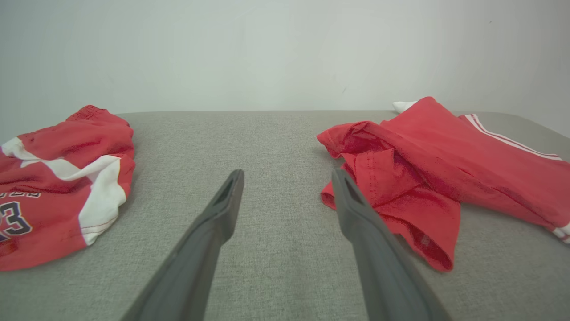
From the camera's viewpoint, the farther of the surface at [215, 47] and the surface at [122, 168] is the surface at [215, 47].
Of the surface at [344, 207] and the surface at [165, 27], the more remote from the camera is the surface at [165, 27].
The z-distance from the camera to the surface at [59, 72] is 47 centimeters.
In this image, the depth of the surface at [202, 55] is roughly 50 centimeters.
The direct distance between the surface at [422, 31] and the surface at [122, 168] works out to 70 centimeters.
As far as I can tell, the surface at [422, 31] is 53 centimeters from the camera.
